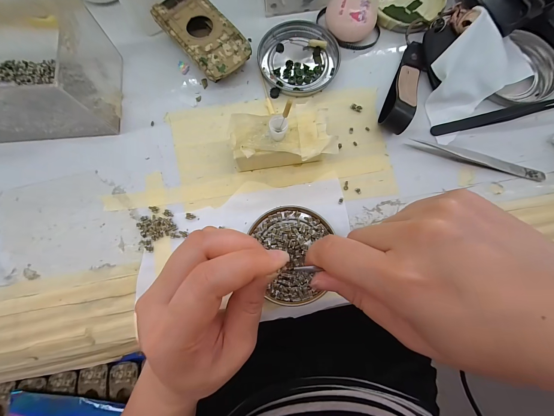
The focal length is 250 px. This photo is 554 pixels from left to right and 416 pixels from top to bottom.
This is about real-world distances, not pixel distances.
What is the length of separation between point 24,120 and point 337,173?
0.29 m

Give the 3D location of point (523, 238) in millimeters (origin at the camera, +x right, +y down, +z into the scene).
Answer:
(110, 13, 110)

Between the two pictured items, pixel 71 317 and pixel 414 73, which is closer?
pixel 71 317

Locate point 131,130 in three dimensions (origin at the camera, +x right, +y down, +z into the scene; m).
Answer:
(-0.140, -0.074, 0.239)

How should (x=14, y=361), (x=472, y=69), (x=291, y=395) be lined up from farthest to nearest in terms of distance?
(x=291, y=395) → (x=472, y=69) → (x=14, y=361)

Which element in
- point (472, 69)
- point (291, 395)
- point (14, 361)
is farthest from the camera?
point (291, 395)

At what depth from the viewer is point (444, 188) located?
0.745 ft

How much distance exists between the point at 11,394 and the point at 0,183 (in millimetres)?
454

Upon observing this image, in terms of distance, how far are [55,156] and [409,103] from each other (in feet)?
1.06

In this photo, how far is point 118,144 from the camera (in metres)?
0.23

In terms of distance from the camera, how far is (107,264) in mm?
215

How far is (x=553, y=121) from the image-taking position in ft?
0.78

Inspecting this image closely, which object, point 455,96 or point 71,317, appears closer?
point 71,317

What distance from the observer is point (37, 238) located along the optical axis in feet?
0.71

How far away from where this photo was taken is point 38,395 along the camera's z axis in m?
0.44

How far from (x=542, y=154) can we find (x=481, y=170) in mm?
63

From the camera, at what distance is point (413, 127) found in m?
0.24

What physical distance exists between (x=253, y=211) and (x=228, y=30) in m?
0.17

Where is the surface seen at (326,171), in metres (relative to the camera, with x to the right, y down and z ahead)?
(0.045, -0.033, 0.229)

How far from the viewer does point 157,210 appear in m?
0.22

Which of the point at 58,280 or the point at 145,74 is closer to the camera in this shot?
the point at 58,280

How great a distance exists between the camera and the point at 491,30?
228mm

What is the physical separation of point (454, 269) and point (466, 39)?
0.24 m
